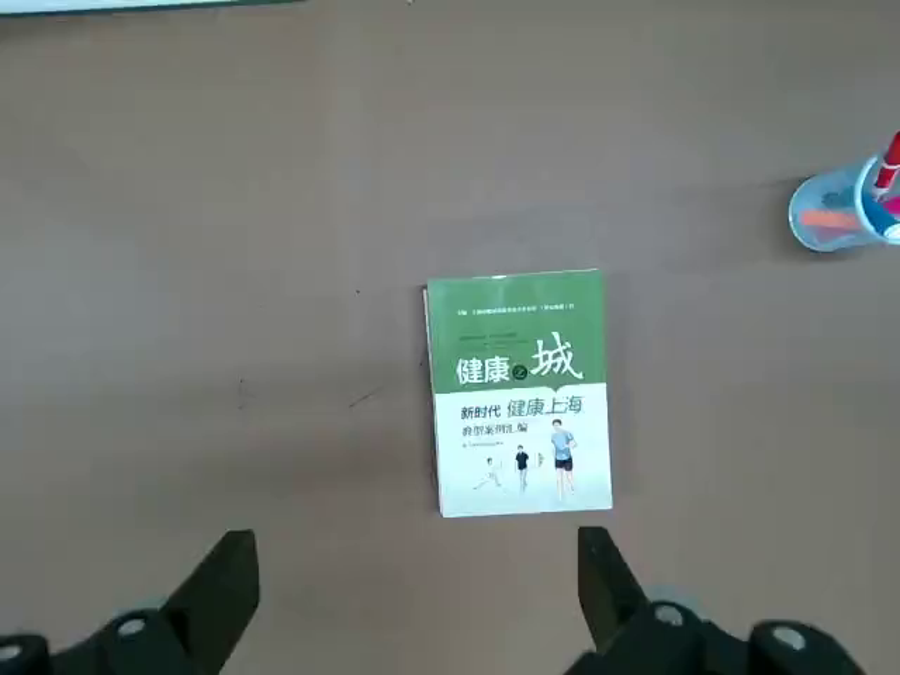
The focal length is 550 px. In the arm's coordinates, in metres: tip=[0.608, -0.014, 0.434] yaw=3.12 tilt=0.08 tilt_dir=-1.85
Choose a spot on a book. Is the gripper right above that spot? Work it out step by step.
Book: pixel (516, 350)
Going straight down, the gripper lands at: (436, 380)
Gap right in the image ≈ 0.079 m
Gap up in the image ≈ 0.029 m
Image right, in the arm's axes = (cos(yaw), sin(yaw)) = (cos(3.12), sin(3.12)) = (-1.000, 0.022)
Image up, in the arm's axes = (-sin(yaw), cos(yaw)) = (-0.022, -1.000)
Move = gap right * image right + gap up * image up = 0.079 * (-1.000, 0.022) + 0.029 * (-0.022, -1.000) = (-0.080, -0.027) m
New position = tip + move = (0.608, -0.014) + (-0.080, -0.027) = (0.528, -0.041) m
Length of the move = sqrt((-0.080)^2 + (-0.027)^2) = 0.084 m
Lined up (within 0.02 m)? 0.084 >= 0.02, so no
